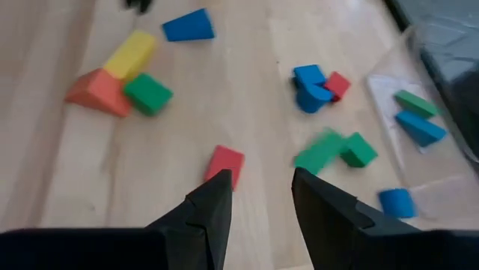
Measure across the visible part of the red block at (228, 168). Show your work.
True size ~ 3.1 cm
Endpoints: (209, 161), (240, 172)
Size in pixels = sqrt((240 - 209)**2 + (172 - 161)**2) = 33 px
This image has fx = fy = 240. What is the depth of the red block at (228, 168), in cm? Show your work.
Depth = focal length * true size / size in pixels = 240 * 3.1 / 33 = 22.5 cm
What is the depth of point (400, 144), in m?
0.343
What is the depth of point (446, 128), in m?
0.393
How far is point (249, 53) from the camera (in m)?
0.337
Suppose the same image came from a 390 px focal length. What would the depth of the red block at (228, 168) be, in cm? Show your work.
Depth = focal length * true size / size in pixels = 390 * 3.1 / 33 = 36.6 cm
